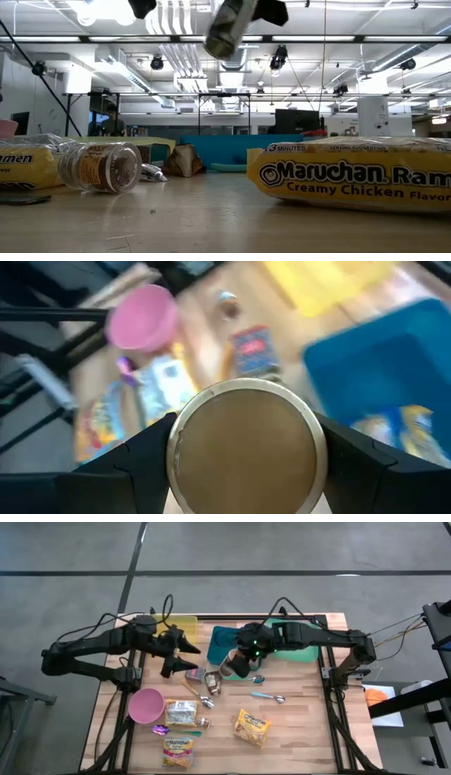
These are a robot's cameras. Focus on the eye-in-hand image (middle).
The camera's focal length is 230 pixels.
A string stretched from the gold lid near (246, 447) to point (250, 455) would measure 3 millimetres.
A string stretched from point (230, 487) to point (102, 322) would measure 605 millimetres.
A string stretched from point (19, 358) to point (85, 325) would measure 174 millimetres.
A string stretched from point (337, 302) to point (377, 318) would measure 109 millimetres.
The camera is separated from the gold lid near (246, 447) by 82 millimetres.
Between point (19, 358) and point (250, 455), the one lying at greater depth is point (19, 358).
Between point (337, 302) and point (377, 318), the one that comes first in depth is point (377, 318).
